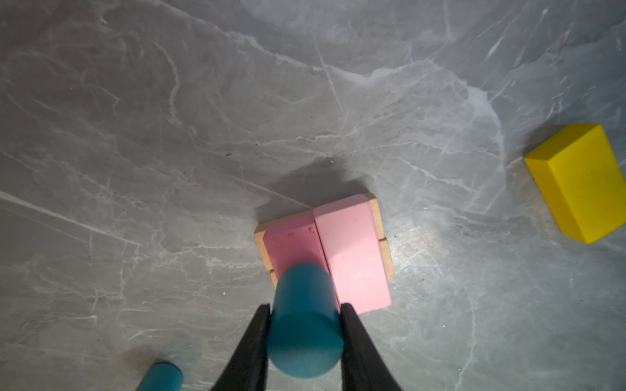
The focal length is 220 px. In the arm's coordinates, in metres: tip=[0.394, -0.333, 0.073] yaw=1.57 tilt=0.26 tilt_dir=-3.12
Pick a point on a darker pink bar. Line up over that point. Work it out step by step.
Darker pink bar: pixel (292, 242)
Where the gripper would land: (303, 318)
Error right in the image ≈ -0.005 m
Error up in the image ≈ 0.021 m
Image right, in the arm's axes = (cos(yaw), sin(yaw)) = (cos(1.57), sin(1.57)) = (0.001, 1.000)
Image up, in the arm's axes = (-sin(yaw), cos(yaw)) = (-1.000, 0.001)
Move = error right × image right + error up × image up = -0.005 × (0.001, 1.000) + 0.021 × (-1.000, 0.001) = (-0.021, -0.005) m
Goal = tip + move = (0.394, -0.333) + (-0.021, -0.005) = (0.373, -0.338) m
Length of the move = √((-0.021)² + (-0.005)²) = 0.022 m
Lined up before the move (within 0.02 m)? 0.022 ≥ 0.02, so no
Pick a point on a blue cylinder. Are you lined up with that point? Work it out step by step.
Blue cylinder: pixel (305, 322)
Where the gripper would land: (303, 318)
Error right in the image ≈ 0.001 m
Error up in the image ≈ 0.008 m
Image right, in the arm's axes = (cos(yaw), sin(yaw)) = (cos(1.57), sin(1.57)) = (0.001, 1.000)
Image up, in the arm's axes = (-sin(yaw), cos(yaw)) = (-1.000, 0.001)
Move = error right × image right + error up × image up = 0.001 × (0.001, 1.000) + 0.008 × (-1.000, 0.001) = (-0.008, 0.001) m
Goal = tip + move = (0.394, -0.333) + (-0.008, 0.001) = (0.386, -0.332) m
Length of the move = √((-0.008)² + 0.001²) = 0.008 m
Lined up (within 0.02 m)? 0.008 < 0.02, so yes
